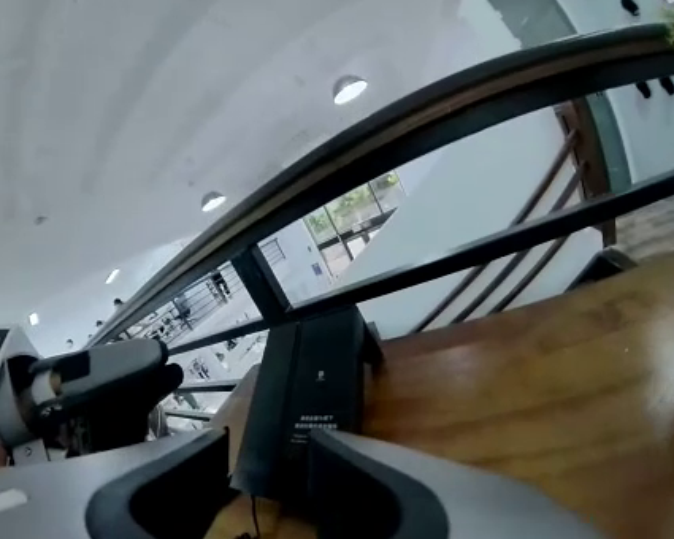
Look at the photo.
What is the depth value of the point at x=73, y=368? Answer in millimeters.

83 mm

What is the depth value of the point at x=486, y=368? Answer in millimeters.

313 mm

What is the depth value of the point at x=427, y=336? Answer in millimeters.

441 mm

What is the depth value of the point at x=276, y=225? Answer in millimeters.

561 mm

